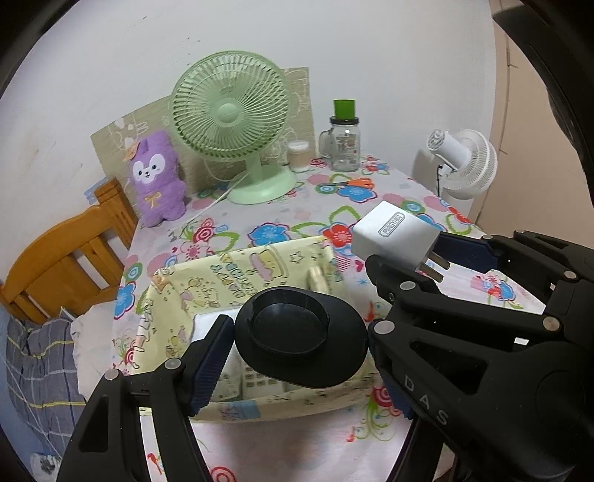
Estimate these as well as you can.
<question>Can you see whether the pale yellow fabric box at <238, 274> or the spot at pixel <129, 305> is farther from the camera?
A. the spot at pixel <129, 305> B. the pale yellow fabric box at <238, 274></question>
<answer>A.</answer>
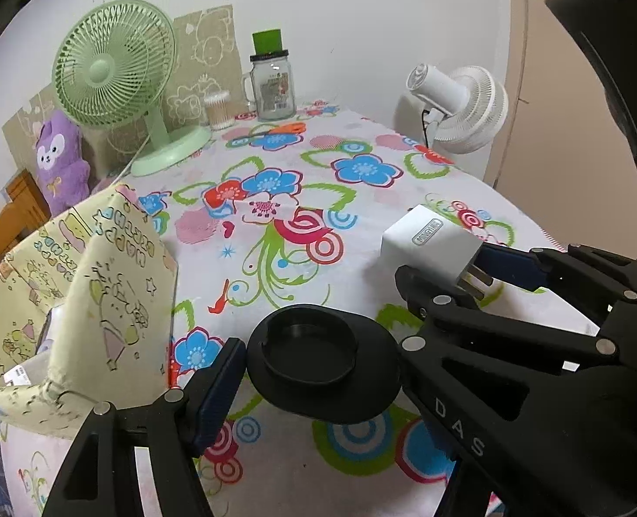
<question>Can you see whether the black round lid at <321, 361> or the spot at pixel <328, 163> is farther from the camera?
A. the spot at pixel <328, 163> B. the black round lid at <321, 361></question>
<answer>A.</answer>
